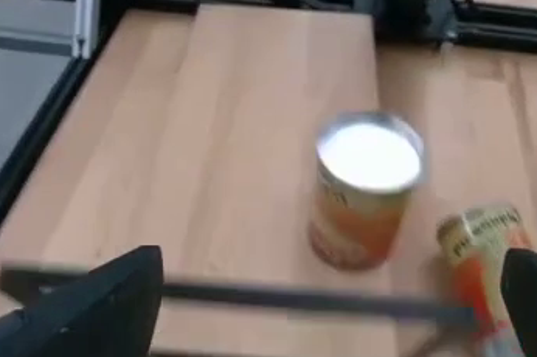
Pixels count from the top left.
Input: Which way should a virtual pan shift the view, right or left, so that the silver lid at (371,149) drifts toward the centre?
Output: right
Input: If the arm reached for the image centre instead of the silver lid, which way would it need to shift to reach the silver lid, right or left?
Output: right
